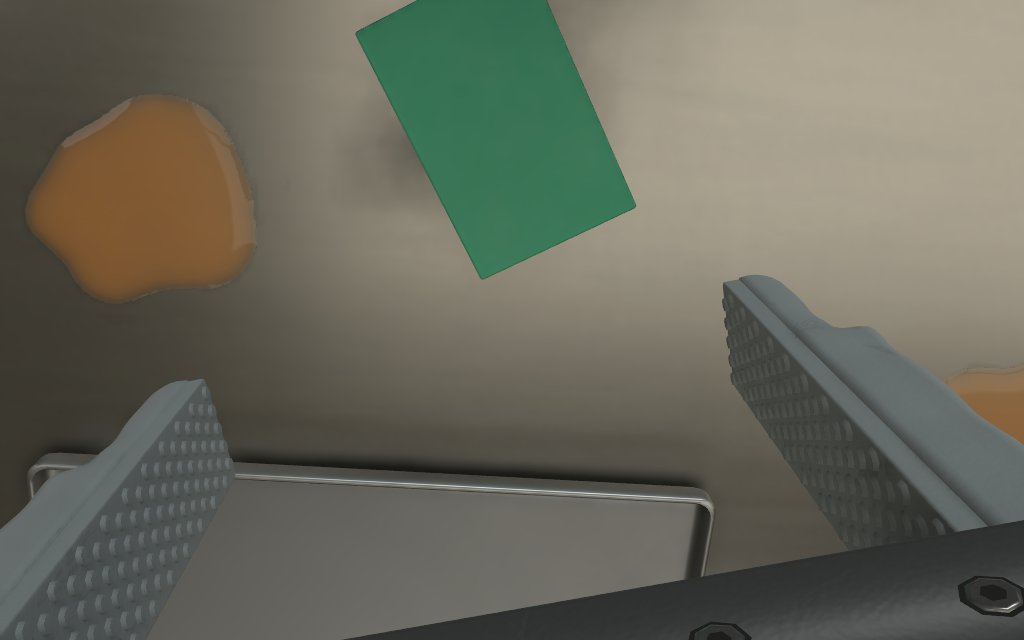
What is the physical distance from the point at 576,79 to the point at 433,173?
6.1 centimetres

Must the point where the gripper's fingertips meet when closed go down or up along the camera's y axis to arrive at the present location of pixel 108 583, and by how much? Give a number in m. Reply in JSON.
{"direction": "down", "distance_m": 0.027}

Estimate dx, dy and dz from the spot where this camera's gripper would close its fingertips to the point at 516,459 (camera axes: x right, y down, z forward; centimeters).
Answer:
(1.1, 5.0, 21.1)

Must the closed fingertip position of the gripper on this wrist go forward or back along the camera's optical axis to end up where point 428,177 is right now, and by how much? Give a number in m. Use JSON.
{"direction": "forward", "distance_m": 0.134}

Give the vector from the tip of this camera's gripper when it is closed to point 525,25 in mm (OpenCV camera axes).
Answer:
(13, -116, 117)

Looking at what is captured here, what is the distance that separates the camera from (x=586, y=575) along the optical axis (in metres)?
0.409

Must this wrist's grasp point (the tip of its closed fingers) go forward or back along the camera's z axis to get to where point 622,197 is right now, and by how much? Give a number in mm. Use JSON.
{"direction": "forward", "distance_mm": 138}

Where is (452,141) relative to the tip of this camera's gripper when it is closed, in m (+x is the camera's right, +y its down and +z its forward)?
(-0.013, -0.078, 0.129)

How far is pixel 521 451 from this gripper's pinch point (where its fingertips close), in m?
0.215

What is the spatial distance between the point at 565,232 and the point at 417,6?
0.096m

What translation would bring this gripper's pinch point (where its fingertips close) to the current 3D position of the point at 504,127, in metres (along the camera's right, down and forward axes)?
(0.006, -0.082, 0.128)

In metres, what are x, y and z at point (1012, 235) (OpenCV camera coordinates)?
(0.213, -0.036, 0.369)

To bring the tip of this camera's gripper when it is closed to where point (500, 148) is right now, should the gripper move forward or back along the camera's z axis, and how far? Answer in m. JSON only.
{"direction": "forward", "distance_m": 0.131}

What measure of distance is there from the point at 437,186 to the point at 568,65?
0.064m

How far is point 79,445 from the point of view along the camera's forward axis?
1.269 feet

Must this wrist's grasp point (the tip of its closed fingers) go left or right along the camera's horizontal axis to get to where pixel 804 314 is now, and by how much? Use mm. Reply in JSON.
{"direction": "right", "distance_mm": 60}

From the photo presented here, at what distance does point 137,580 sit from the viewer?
14.0 centimetres

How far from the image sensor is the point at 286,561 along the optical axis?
0.401 meters

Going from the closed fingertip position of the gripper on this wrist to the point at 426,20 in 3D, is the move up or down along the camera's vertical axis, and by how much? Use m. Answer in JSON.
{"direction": "up", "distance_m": 0.117}

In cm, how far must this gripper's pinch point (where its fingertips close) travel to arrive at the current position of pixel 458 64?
15.9
